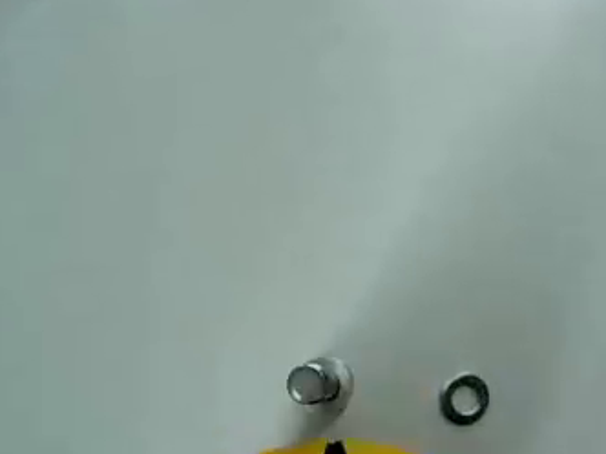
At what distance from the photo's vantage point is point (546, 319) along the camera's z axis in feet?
0.438

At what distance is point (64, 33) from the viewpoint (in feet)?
0.875

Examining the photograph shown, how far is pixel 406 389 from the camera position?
13.2cm

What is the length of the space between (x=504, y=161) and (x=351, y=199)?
7.7cm

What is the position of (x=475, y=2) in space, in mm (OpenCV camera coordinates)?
(114, -159, 215)

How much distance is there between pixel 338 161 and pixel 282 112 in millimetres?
42

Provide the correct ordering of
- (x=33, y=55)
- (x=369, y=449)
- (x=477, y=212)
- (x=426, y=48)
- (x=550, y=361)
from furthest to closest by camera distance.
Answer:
(x=33, y=55), (x=426, y=48), (x=477, y=212), (x=550, y=361), (x=369, y=449)

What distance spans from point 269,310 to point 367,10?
0.630 feet

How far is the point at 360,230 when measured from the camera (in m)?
0.158

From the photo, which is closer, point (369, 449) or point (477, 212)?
point (369, 449)

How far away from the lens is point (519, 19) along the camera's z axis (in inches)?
8.13

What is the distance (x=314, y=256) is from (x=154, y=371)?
0.083 meters

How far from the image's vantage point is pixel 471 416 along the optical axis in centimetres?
12.3

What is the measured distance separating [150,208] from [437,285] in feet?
0.439

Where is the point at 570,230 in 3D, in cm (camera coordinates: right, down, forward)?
(12.1, -0.2, 14.7)

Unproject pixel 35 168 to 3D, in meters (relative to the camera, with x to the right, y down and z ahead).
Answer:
(-0.170, -0.042, 0.203)

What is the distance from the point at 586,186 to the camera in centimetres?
15.4

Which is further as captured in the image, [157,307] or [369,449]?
[157,307]

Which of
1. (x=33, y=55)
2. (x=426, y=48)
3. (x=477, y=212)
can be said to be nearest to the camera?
(x=477, y=212)

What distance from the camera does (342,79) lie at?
193 mm

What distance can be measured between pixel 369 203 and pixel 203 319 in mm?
85

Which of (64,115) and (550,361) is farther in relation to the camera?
(64,115)

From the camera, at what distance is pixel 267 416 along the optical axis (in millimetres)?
134
